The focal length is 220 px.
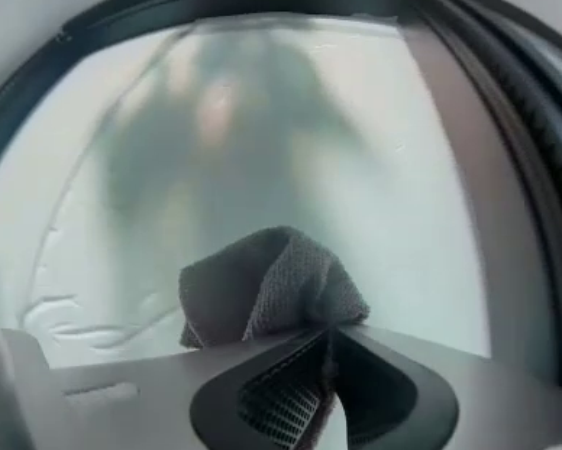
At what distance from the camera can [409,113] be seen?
0.606 ft

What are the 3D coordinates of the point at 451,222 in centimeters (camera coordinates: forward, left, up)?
(13.3, -12.7, 0.2)

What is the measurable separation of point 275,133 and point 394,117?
0.12m

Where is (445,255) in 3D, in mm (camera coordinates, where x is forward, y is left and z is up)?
(125, -114, -23)

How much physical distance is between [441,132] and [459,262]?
137 mm

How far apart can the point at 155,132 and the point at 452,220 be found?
292 millimetres

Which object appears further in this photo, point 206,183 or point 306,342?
point 206,183

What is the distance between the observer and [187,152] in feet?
0.64

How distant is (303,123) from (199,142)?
0.322 ft

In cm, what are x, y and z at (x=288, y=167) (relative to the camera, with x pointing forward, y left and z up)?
(17.3, -0.5, 4.6)

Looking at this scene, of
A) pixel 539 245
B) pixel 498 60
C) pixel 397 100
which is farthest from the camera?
pixel 397 100

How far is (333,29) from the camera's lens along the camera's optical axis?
0.936 feet

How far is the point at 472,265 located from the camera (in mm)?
117

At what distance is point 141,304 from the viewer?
0.14 metres

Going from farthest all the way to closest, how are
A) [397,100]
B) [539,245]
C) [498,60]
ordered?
[397,100]
[498,60]
[539,245]

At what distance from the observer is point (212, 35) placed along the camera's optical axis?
31.6 centimetres

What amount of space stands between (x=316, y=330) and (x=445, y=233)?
117 millimetres

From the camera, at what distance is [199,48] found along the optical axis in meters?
0.30

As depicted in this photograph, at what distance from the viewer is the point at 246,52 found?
268mm

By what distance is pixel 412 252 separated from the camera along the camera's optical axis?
130 mm

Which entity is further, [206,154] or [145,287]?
[206,154]

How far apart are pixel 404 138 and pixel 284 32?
28.6 centimetres

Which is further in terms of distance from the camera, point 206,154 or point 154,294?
point 206,154
